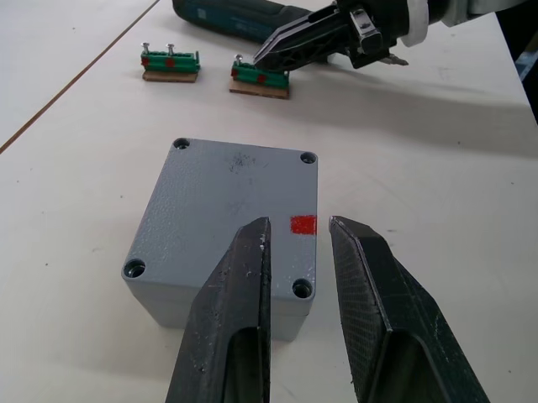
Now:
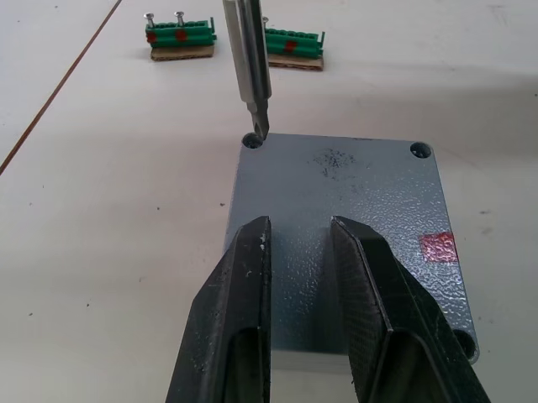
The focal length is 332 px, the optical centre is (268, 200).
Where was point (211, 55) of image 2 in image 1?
[193, 81]
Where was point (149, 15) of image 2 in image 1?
[145, 44]
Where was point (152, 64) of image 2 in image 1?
[143, 83]
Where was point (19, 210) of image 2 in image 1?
[7, 186]
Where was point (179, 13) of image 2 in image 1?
[170, 45]
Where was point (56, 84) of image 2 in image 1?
[60, 91]
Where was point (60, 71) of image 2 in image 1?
[65, 81]
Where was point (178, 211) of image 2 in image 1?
[137, 202]
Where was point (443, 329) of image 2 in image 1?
on the gripper
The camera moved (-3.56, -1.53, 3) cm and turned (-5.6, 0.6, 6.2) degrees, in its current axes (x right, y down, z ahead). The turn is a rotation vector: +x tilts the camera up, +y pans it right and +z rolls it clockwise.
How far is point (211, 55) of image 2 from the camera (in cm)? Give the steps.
Match in image 1: (193, 81)
Lens distortion: small
With the camera's turn undone = (193, 81) rotated by (5.6, -0.6, -6.2) degrees = (171, 52)
Disparity in x = 171 - 211 = -40 px
Pixels from centre = 171 - 268 = -97 px
Depth = (focal length * move right - pixels from centre * move ahead) / disparity = (332 * (-3.56) - (-97) * 3) / (-40) = (-1181.92 - (-291)) / (-40) = -890.92 / (-40) = 22.3 cm
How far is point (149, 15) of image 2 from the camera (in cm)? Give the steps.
Match in image 1: (145, 44)
Lens distortion: small
With the camera's turn undone = (145, 44) rotated by (5.6, -0.6, -6.2) degrees = (116, 17)
Disparity in x = 116 - 149 = -33 px
Pixels from centre = 116 - 268 = -152 px
Depth = (focal length * move right - pixels from centre * move ahead) / disparity = (332 * (-3.56) - (-152) * 3) / (-33) = (-1181.92 - (-456)) / (-33) = -725.92 / (-33) = 22.0 cm
